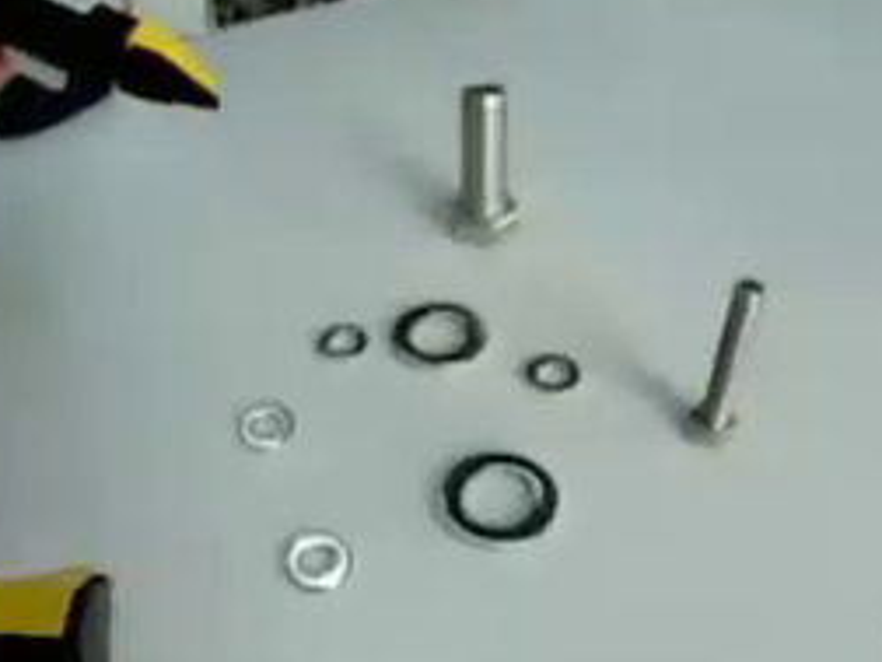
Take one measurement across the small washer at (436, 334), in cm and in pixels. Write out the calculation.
Actual span ≈ 3.4 cm
Edge pixels: (393, 334), (484, 334)
Span in pixels = 484 − 393 = 91 px
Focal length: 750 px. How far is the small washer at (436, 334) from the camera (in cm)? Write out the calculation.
Depth = focal length × actual span ÷ span in pixels = 750 × 3.4 ÷ 91 = 28.0 cm
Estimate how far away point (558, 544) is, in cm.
20.0
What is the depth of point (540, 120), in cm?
42.9
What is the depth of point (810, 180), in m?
0.377
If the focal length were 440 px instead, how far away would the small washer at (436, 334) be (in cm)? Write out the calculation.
Depth = focal length × actual span ÷ span in pixels = 440 × 3.4 ÷ 91 = 16.4 cm
